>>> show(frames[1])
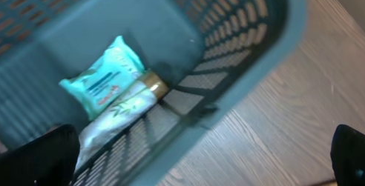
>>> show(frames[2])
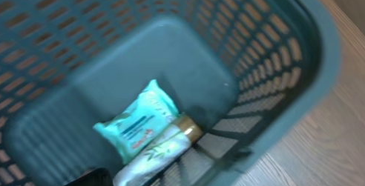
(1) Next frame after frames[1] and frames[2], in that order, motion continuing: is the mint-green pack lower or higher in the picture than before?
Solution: lower
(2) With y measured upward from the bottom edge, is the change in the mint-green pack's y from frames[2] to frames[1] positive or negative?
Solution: positive
